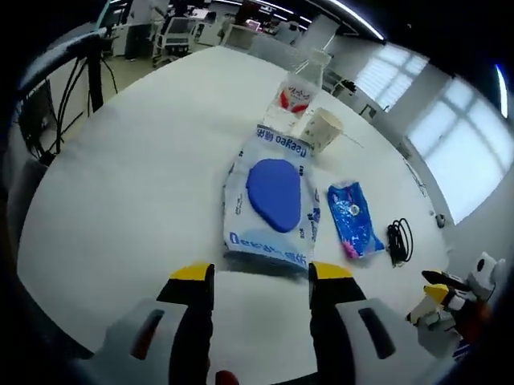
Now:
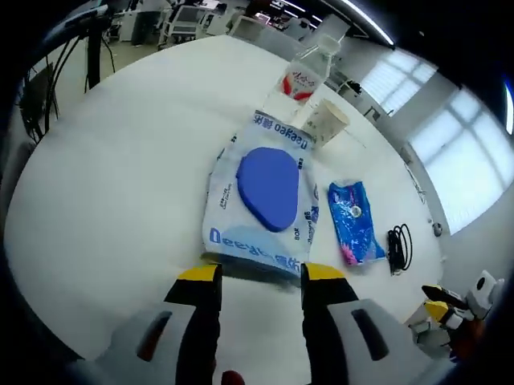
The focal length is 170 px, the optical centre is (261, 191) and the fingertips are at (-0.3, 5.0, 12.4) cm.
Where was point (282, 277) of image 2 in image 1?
[291, 270]
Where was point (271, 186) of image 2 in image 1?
[277, 193]
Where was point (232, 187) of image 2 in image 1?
[243, 196]
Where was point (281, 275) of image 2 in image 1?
[291, 268]
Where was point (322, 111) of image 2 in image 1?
[318, 120]
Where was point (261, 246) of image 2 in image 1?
[273, 244]
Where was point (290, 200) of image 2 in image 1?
[294, 204]
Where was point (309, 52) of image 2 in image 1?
[302, 67]
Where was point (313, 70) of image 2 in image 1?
[307, 84]
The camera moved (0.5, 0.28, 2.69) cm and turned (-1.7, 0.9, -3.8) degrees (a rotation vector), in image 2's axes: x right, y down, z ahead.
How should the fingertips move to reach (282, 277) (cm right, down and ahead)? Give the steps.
Same point in image 1: (291, 270)
Lens distortion: too large to triangulate
Depth ≈ 14.1 cm
Right of the camera ≈ 1.9 cm
Down from the camera ≈ 7.9 cm
Offset = (right, down, depth) - fingertips = (1.9, 7.9, 14.1) - (-0.3, 5.0, 12.4) = (2.2, 2.9, 1.7) cm
Between the fingers? no
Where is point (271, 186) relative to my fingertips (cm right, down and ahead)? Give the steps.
Same point in image 1: (277, 193)
Lens distortion: small
Without the rotation = (277, 193) rotated by (1.7, -0.9, 3.8) degrees = (274, 189)
Parallax in x = 274 - 271 = 3 px, too small to triangulate
Depth ≈ 18.0 cm
Right of the camera = (x - centre x) × depth / focal length = (271 - 261) × 18.0 / 170 = 1.1 cm
Down from the camera = (y - centre y) × depth / focal length = (186 - 191) × 18.0 / 170 = -0.5 cm
Offset = (right, down, depth) - fingertips = (1.1, -0.5, 18.0) - (-0.3, 5.0, 12.4) = (1.4, -5.5, 5.6) cm
Between the fingers? no
